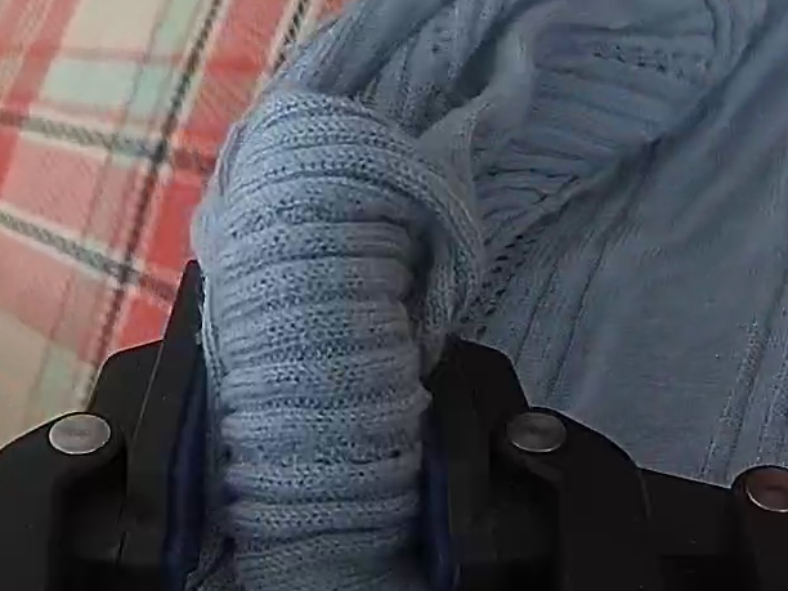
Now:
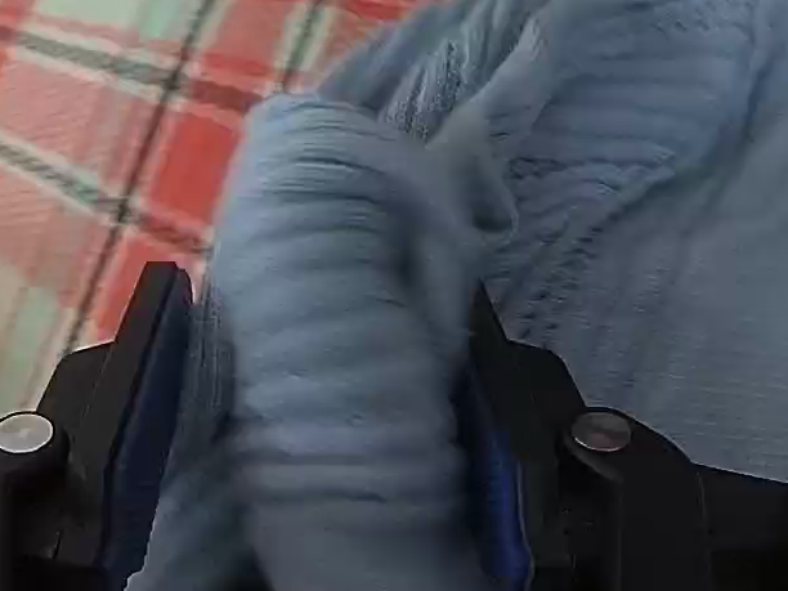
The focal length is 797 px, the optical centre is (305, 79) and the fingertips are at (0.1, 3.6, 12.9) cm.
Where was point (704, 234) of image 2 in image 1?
[618, 243]
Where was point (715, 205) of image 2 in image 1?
[628, 215]
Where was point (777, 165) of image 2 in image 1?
[687, 177]
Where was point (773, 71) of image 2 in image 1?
[693, 85]
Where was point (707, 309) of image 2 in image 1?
[620, 314]
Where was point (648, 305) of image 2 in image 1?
[567, 310]
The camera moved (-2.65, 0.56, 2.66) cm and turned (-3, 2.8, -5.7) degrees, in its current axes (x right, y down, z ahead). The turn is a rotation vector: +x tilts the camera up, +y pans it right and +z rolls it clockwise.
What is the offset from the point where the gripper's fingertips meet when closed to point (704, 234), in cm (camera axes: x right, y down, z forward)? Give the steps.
Match in image 1: (618, 243)
Lens distortion: too large to triangulate
Estimated depth ≈ 15.2 cm
Right of the camera ≈ 8.5 cm
Down from the camera ≈ 3.3 cm
From the fingertips = (right, down, depth) − fingertips = (8.5, 3.3, 15.2) − (0.1, 3.6, 12.9) = (8.4, -0.3, 2.3) cm
Between the fingers? no
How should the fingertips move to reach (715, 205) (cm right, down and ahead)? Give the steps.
Match in image 1: (628, 215)
Lens distortion: too large to triangulate
Estimated depth ≈ 15.4 cm
Right of the camera ≈ 8.8 cm
Down from the camera ≈ 2.7 cm
From the fingertips = (right, down, depth) − fingertips = (8.8, 2.7, 15.4) − (0.1, 3.6, 12.9) = (8.7, -0.9, 2.5) cm
Between the fingers? no
